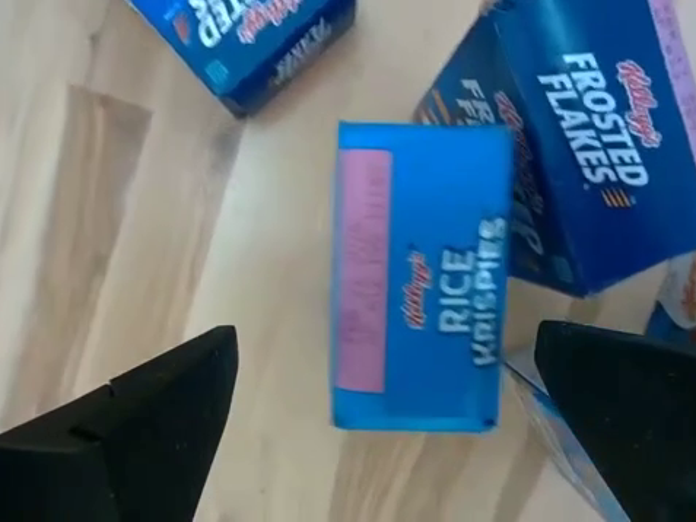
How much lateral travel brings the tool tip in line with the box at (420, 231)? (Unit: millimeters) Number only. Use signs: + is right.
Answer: 6
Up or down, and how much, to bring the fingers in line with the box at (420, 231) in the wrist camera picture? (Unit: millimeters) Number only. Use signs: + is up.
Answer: 28
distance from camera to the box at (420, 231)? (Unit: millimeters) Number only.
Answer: 99
